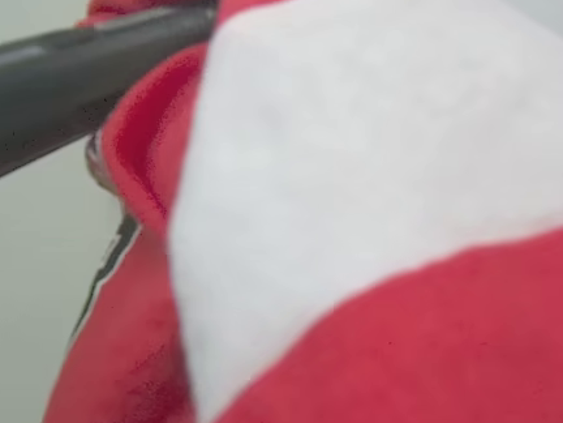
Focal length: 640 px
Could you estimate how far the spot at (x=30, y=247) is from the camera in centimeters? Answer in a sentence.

From the lens, the spot at (x=30, y=247) is about 67.9 centimetres away.

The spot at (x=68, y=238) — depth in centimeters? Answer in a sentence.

The estimated depth of the spot at (x=68, y=238) from the camera is 70.3 centimetres.

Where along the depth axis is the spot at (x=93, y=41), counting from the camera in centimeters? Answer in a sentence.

The camera sees the spot at (x=93, y=41) at a depth of 10.6 centimetres.

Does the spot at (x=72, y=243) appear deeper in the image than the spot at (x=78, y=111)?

Yes.

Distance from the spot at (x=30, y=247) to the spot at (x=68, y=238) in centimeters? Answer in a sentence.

The distance separating the spot at (x=68, y=238) and the spot at (x=30, y=247) is roughly 4.0 centimetres.

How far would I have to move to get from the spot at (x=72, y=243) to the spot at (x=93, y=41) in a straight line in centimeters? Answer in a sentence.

The real-world distance between the spot at (x=72, y=243) and the spot at (x=93, y=41) is approximately 63.3 centimetres.

